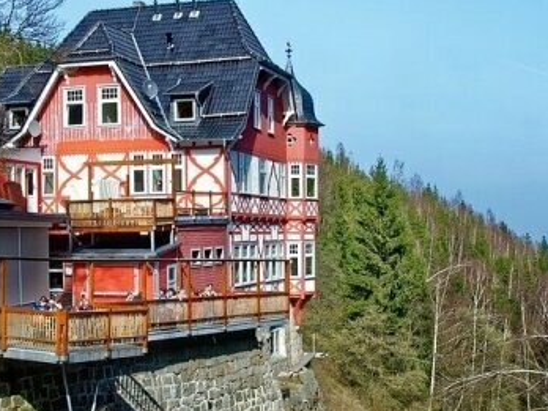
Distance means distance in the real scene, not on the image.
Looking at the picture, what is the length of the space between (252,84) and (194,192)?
3.90m

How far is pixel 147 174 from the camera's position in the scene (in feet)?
91.9

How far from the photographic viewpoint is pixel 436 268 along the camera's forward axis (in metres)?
55.7

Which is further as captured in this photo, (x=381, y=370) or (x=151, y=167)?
(x=381, y=370)

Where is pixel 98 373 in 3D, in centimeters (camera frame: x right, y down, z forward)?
(-326, 314, 1724)

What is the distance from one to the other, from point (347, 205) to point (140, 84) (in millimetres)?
21846

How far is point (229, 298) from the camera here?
21040 mm

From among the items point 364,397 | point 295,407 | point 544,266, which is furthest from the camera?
point 544,266

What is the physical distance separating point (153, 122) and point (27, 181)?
483 centimetres

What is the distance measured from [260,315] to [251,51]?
10.3 meters

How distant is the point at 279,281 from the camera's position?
29.8 meters

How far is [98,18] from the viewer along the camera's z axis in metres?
33.7

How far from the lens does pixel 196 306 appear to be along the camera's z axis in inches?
775

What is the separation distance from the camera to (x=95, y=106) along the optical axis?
2838cm

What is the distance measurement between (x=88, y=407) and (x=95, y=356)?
238cm

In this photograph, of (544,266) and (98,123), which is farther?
(544,266)

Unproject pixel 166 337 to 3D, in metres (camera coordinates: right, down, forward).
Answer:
(-2.14, 2.63, 18.35)

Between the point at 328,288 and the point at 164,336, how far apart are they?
1032 inches

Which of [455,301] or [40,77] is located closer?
[40,77]

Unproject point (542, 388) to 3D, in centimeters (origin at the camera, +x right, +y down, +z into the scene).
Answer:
(1087, 740, 3625)

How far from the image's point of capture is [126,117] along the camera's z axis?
28.0 metres

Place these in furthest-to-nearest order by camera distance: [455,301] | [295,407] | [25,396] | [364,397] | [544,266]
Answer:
[544,266] > [455,301] > [364,397] > [295,407] > [25,396]

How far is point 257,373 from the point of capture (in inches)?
901
